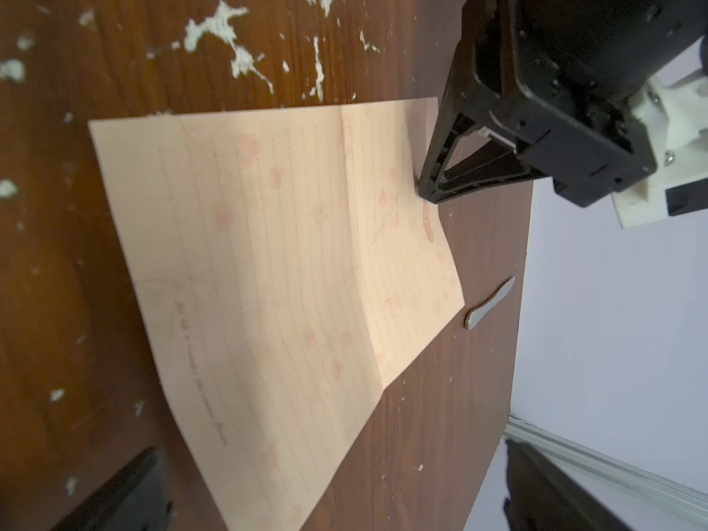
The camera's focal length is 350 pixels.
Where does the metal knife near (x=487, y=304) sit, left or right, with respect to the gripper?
Right.
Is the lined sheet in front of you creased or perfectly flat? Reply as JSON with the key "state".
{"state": "creased"}
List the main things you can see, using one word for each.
Paper, table, gripper, knife, wall
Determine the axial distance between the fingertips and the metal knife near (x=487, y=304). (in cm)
About 30.0cm along the axis.
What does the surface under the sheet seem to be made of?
It seems to be made of brown wood.
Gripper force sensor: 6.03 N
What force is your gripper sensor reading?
My gripper force sensor is reading 6.03 N.
